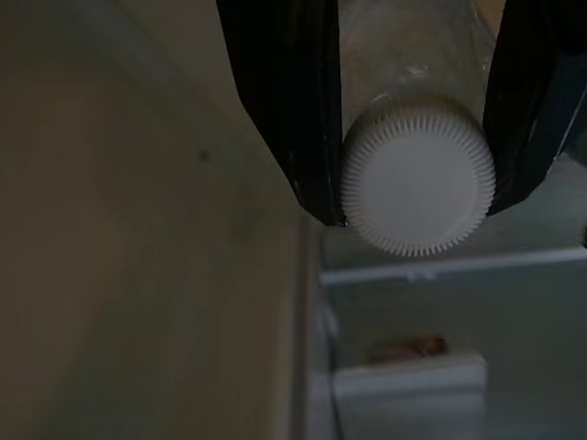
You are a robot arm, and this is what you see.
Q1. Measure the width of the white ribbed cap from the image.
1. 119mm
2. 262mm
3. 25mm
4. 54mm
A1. 3

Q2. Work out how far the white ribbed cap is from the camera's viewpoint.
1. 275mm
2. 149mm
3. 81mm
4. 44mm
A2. 3

